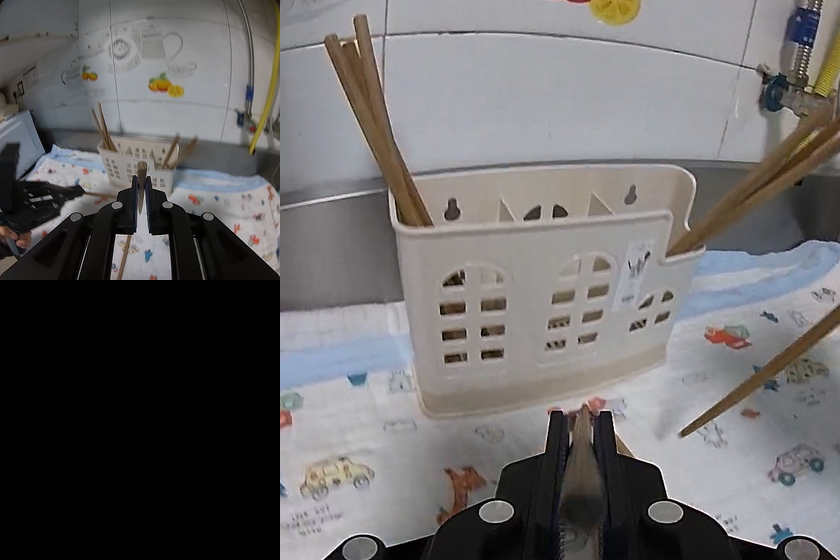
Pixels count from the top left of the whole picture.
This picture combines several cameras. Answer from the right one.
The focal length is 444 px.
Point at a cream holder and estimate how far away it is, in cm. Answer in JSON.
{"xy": [542, 294], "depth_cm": 24.1}
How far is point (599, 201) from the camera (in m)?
0.290
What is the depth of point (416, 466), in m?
0.246
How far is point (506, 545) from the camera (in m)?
0.073
